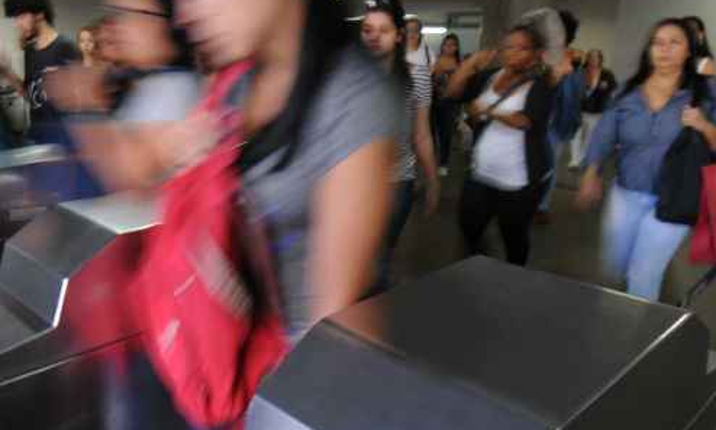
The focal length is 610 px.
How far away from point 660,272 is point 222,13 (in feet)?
6.36

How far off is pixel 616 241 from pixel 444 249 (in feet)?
5.89

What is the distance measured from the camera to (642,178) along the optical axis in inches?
83.7

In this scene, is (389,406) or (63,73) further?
(63,73)

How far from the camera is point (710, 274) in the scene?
184 cm

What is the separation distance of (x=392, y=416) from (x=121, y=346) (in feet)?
2.29

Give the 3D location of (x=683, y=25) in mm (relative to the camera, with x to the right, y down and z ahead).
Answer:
(1025, -611, 2113)

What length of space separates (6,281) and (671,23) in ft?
6.81

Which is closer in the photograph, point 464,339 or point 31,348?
point 464,339

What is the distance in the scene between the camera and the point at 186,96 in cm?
117

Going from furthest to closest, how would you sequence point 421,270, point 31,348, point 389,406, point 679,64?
point 421,270 → point 679,64 → point 31,348 → point 389,406

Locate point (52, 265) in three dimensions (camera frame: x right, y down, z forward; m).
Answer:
(-0.51, 0.09, 0.96)

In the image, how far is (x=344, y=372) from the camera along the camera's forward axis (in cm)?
53

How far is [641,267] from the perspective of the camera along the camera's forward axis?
218 cm

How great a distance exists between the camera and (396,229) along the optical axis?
209cm

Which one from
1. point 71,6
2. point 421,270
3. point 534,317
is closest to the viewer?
point 534,317

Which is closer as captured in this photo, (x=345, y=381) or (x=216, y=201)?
(x=345, y=381)

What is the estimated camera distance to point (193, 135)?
0.78 metres

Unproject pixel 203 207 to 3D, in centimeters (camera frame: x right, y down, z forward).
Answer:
(-17, -1, 67)

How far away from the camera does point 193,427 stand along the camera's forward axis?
1.13 m

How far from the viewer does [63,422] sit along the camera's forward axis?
38.7 inches

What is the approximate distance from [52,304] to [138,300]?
0.14 meters

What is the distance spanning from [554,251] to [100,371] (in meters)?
3.47
